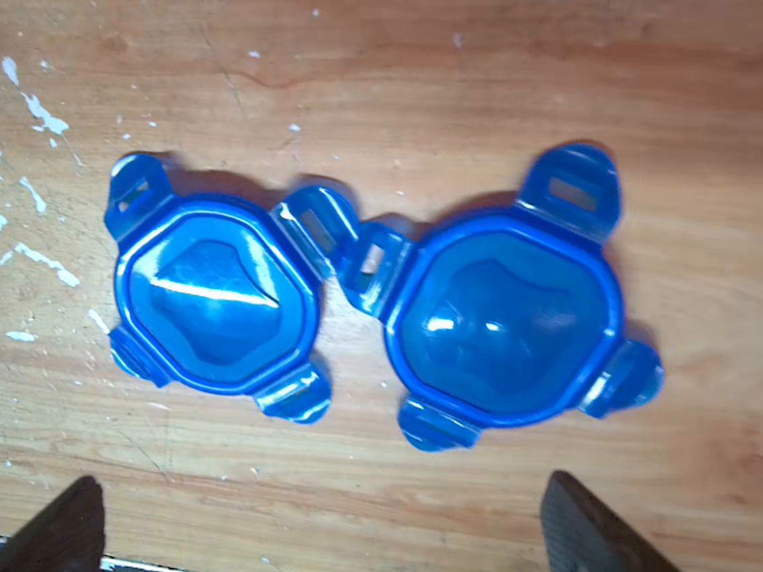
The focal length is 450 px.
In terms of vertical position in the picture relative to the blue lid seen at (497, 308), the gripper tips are further down.
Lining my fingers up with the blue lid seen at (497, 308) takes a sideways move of 6.3cm to the right.
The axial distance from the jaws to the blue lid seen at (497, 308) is 7.8cm.
